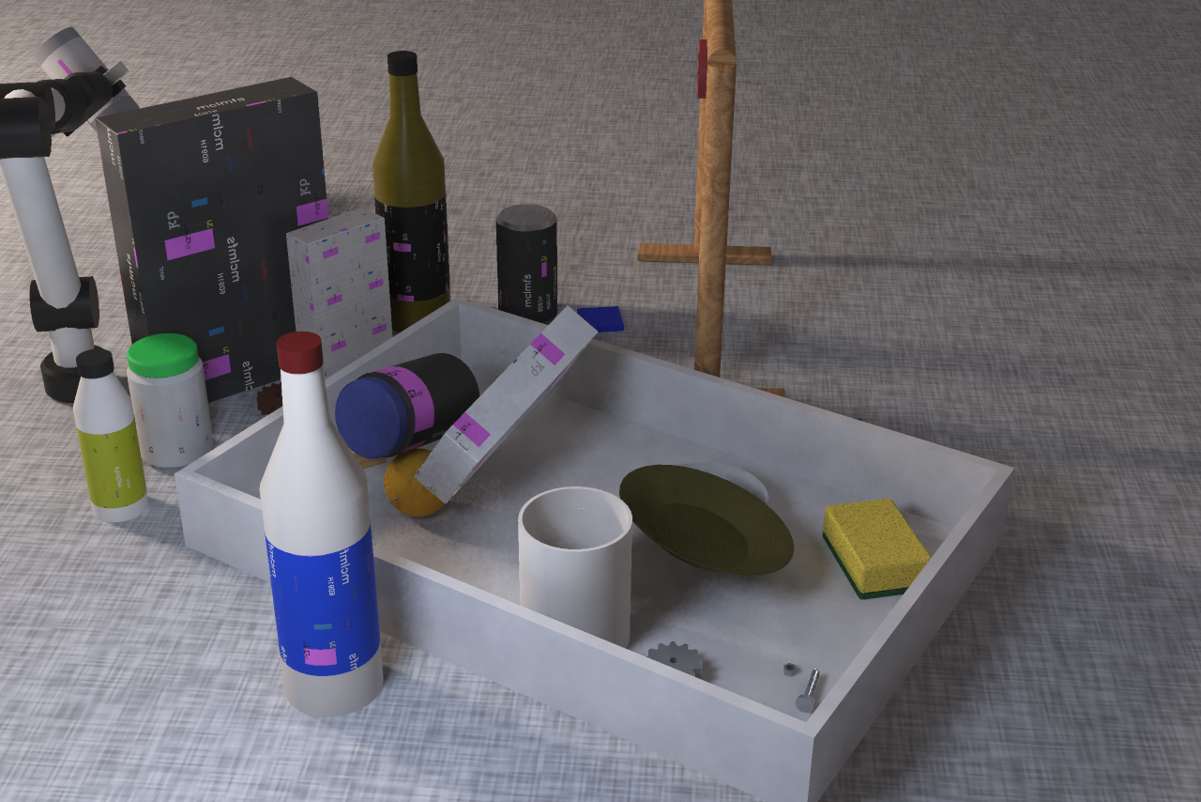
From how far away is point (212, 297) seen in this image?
5.013 feet

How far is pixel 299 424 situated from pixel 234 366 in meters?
0.533

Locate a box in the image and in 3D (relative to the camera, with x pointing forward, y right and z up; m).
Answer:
(504, 405), at (1.333, -0.082, -0.004)

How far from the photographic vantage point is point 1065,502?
1.433 meters

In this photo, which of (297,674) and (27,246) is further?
(27,246)

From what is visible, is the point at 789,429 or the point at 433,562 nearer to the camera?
the point at 433,562

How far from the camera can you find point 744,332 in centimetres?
171.6

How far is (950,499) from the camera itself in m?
1.381

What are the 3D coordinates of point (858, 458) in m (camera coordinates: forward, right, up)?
(1.416, 0.235, -0.052)

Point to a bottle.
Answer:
[108, 440]

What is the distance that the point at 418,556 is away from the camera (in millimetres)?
1348

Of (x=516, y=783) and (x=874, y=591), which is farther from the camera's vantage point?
(x=874, y=591)

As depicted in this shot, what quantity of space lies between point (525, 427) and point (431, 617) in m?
0.349

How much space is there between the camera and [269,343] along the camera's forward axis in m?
1.590

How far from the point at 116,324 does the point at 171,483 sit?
34.4cm

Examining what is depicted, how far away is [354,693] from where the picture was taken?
1.173 metres

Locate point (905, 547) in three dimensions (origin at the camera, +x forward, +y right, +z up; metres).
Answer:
(1.309, 0.257, -0.123)

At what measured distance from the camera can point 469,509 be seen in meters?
1.411

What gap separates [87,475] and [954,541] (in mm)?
751
